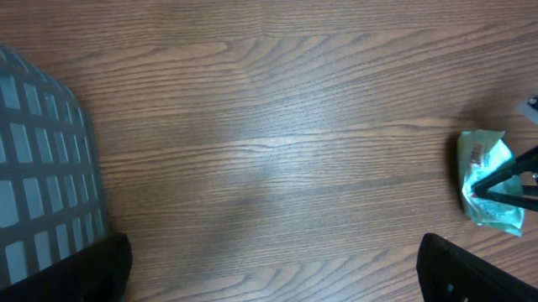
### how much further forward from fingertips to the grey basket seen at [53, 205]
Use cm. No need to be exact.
9 cm

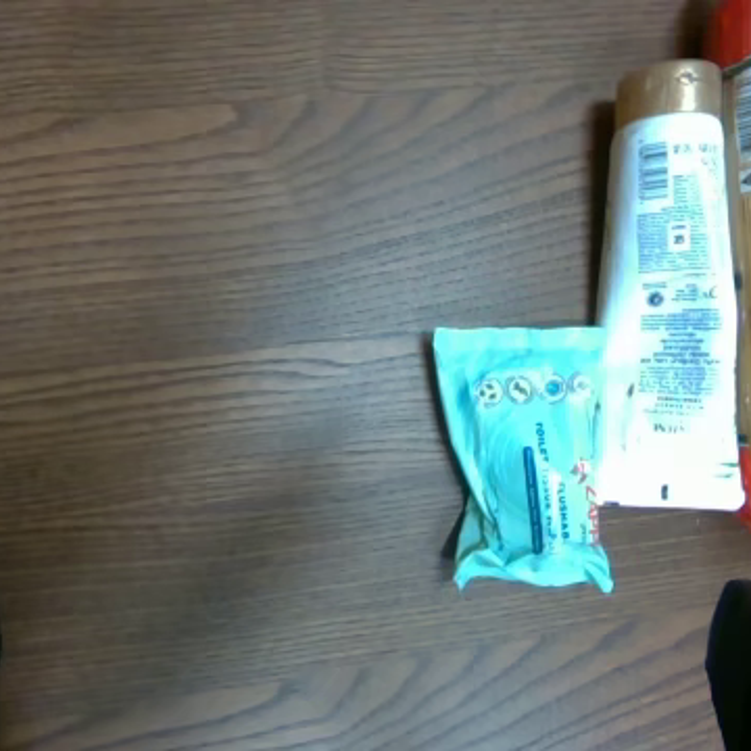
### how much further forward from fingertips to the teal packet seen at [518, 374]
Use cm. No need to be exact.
22 cm

